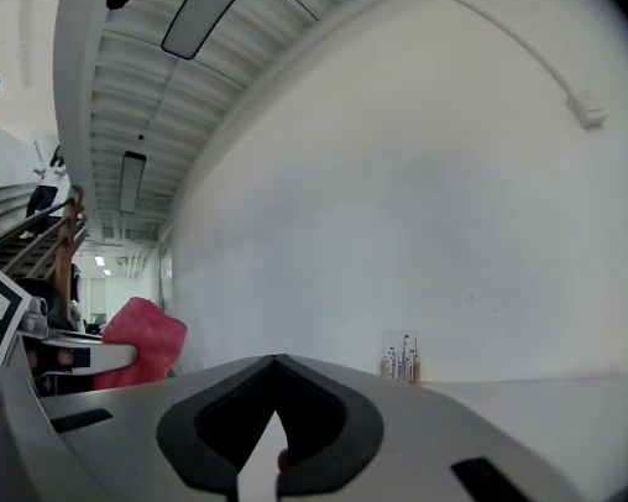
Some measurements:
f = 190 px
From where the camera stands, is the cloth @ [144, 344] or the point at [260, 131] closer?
cloth @ [144, 344]
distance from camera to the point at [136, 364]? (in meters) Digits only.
0.128
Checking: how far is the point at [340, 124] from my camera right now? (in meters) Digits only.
0.628
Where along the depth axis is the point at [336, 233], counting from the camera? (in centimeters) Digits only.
60.4
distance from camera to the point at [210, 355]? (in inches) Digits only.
41.3
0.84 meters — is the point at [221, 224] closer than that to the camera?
nope
